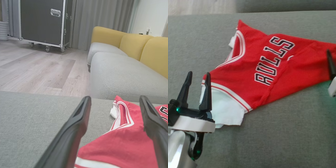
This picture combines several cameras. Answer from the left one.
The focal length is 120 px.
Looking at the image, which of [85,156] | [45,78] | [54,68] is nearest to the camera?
[85,156]

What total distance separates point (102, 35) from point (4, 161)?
2.659 metres

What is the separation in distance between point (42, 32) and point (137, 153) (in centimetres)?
250.6

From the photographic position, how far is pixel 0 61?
167.9 cm

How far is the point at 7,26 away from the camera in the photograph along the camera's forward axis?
272.9cm

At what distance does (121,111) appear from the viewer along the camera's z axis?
10.88 inches

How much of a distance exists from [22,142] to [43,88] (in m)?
0.990

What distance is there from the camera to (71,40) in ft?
11.109

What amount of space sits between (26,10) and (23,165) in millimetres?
2546

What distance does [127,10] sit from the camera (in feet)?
10.052

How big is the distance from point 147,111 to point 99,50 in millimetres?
1657

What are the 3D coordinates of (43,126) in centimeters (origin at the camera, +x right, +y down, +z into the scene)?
(-7.5, 8.0, 25.1)

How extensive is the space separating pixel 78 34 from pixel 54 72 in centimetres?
209.4

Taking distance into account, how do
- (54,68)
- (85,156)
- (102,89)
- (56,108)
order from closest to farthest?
(85,156)
(56,108)
(102,89)
(54,68)

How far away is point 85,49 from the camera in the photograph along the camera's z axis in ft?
11.304

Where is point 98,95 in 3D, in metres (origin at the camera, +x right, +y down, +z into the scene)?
(0.072, 0.058, 0.633)

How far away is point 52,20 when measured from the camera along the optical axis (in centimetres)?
227.2

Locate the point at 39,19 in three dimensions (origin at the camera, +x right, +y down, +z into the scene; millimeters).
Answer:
(-707, -1051, 2277)

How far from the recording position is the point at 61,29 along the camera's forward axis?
2.326 metres

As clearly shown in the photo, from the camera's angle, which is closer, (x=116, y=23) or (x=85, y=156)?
(x=85, y=156)

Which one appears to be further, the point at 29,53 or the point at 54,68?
the point at 29,53

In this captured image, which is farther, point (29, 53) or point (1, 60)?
point (29, 53)

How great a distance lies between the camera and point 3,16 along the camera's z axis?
3.015 metres
